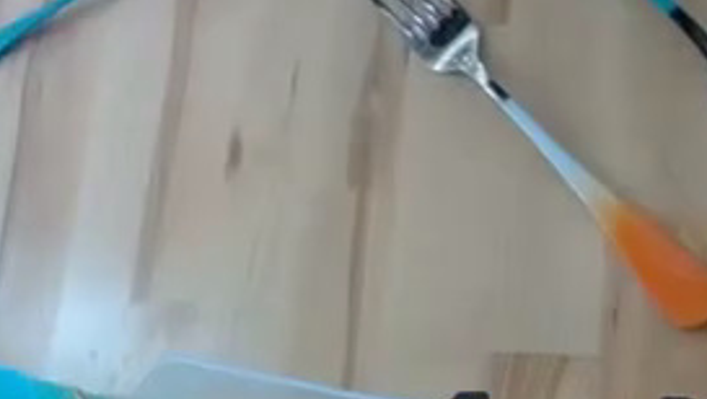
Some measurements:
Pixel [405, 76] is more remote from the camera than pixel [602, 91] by 5.0 centimeters.
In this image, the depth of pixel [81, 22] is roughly 47.2 centimeters.
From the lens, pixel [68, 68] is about 46.7 centimeters away.
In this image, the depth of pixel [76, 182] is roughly 43.8 centimeters.
